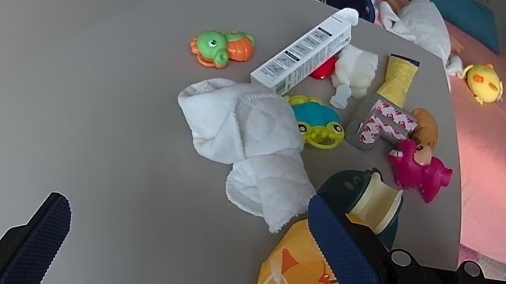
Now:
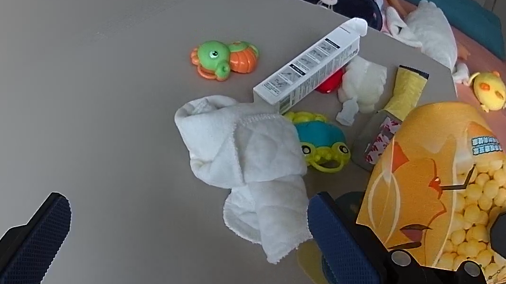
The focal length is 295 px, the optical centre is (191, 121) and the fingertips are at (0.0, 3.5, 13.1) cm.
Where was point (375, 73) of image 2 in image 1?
[366, 60]
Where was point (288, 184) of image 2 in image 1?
[287, 157]
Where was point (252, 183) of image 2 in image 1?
[252, 157]
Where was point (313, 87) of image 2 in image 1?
[308, 73]
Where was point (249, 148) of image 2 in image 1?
[249, 123]
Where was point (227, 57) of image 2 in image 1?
[225, 46]
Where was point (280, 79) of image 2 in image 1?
[275, 64]
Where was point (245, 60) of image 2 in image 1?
[242, 49]
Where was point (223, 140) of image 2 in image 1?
[224, 116]
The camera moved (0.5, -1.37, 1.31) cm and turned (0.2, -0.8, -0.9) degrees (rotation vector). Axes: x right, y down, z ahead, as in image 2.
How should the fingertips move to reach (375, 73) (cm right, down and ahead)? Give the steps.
In image 1: (366, 60)
Lens distortion: too large to triangulate
Depth ≈ 27.1 cm
Right of the camera ≈ 19.9 cm
Down from the camera ≈ -5.2 cm
Offset = (right, down, depth) - fingertips = (19.9, -5.2, 27.1) - (0.0, 3.5, 13.1) = (19.9, -8.7, 14.0) cm
Between the fingers? no
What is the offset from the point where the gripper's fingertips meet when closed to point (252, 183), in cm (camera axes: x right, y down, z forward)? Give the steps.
In image 1: (252, 157)
Lens distortion: small
Without the rotation = (252, 157) rotated by (-0.2, 0.8, 0.9) degrees = (256, 159)
Disparity in y = 159 - 183 = -24 px
Pixels from centre = 159 - 121 = 38 px
Depth = (focal length · move down - pixels from centre · move ahead) / disparity = (295 · (-1.37) - 38 · 1.31) / (-24) = (-404.15 - 49.78) / (-24) = -453.93 / (-24) = 18.9 cm
Right of the camera ≈ 4.0 cm
Down from the camera ≈ 4.1 cm
Offset = (right, down, depth) - fingertips = (4.0, 4.1, 18.9) - (0.0, 3.5, 13.1) = (4.0, 0.6, 5.8) cm
Between the fingers? no
